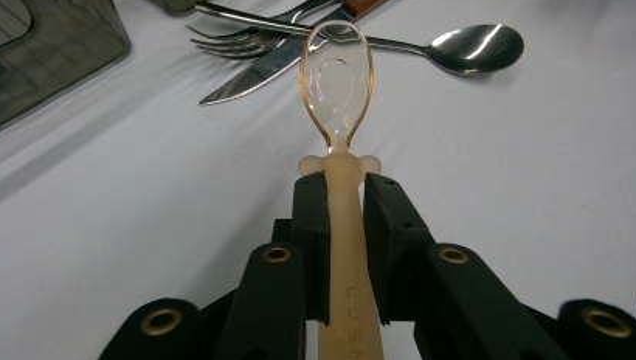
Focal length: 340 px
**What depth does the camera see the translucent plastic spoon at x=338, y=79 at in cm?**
11.3 centimetres

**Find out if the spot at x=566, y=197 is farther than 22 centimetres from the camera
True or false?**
False

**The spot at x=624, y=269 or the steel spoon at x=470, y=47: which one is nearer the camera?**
The spot at x=624, y=269

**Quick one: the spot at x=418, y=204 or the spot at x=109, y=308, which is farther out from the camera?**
The spot at x=418, y=204

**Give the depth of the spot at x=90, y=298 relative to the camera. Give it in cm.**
11.9 centimetres

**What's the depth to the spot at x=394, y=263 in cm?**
7.4 centimetres

